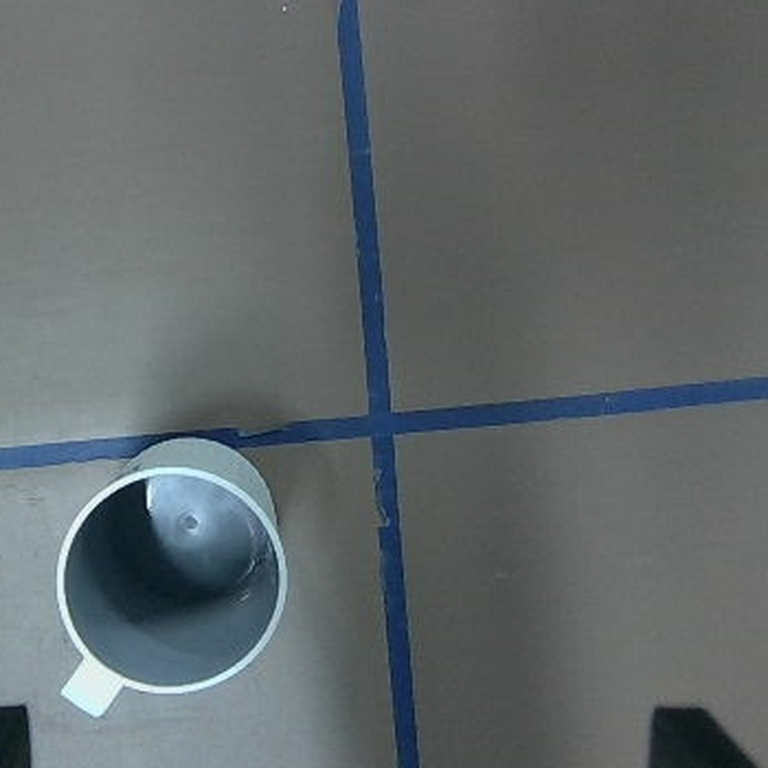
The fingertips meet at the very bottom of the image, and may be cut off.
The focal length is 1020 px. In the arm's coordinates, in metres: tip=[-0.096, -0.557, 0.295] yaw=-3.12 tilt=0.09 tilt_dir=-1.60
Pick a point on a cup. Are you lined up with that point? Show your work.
Cup: at (172, 565)
Going straight down, the gripper lands at: (285, 475)
Offset right in the picture ≈ -0.052 m
Offset up in the picture ≈ -0.040 m
Picture right, in the arm's axes = (cos(yaw), sin(yaw)) = (cos(-3.12), sin(-3.12)) = (-1.000, -0.022)
Picture up, in the arm's axes = (-sin(yaw), cos(yaw)) = (0.022, -1.000)
Move = offset right × picture right + offset up × picture up = -0.052 × (-1.000, -0.022) + (-0.040) × (0.022, -1.000) = (0.051, 0.041) m
Target = tip + move = (-0.096, -0.557) + (0.051, 0.041) = (-0.045, -0.516) m
Length of the move = √(0.051² + 0.041²) = 0.065 m
Lined up (within 0.02 m)? 0.065 ≥ 0.02, so no
